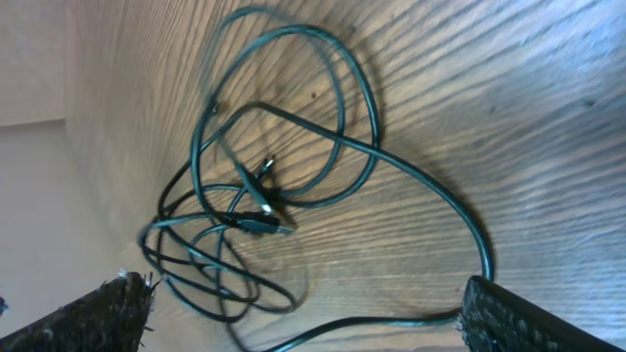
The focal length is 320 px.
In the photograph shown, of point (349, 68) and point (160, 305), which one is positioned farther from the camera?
point (160, 305)

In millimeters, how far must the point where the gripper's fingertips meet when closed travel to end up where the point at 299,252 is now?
167

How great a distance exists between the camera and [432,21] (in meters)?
0.14

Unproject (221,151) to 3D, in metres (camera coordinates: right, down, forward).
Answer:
(-0.083, -0.022, 0.297)

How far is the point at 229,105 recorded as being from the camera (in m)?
0.26

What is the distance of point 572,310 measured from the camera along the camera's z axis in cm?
13.2

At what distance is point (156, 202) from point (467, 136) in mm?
466

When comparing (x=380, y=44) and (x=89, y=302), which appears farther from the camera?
(x=380, y=44)

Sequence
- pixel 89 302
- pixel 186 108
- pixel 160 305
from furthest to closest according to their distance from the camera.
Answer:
1. pixel 160 305
2. pixel 186 108
3. pixel 89 302

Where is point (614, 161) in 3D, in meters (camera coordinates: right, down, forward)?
(0.105, -0.004, 0.109)

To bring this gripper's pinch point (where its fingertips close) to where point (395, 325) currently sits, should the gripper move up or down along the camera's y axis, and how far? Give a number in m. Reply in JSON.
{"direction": "down", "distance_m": 0.064}

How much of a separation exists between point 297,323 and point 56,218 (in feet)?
2.73

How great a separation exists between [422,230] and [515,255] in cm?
4.4

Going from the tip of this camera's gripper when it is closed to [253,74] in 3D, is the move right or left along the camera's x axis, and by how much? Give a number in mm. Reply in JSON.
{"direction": "left", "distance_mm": 41}

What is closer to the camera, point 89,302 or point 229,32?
point 89,302

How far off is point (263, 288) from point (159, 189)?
0.765 feet

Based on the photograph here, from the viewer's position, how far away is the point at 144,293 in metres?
0.09

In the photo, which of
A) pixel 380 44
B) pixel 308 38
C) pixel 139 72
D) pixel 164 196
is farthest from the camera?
pixel 164 196

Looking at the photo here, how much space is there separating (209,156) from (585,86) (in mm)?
286

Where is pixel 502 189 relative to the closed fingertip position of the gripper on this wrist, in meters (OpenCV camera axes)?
(0.083, -0.028, 0.042)

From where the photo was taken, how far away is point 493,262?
0.490 ft

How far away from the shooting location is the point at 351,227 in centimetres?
20.8

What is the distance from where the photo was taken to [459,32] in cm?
13.0

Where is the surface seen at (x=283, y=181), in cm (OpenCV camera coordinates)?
(-2.1, 0.5, 24.4)

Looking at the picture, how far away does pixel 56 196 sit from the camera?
0.83 m

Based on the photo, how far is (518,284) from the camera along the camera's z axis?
14.4 centimetres

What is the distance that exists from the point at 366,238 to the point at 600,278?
11.1 cm
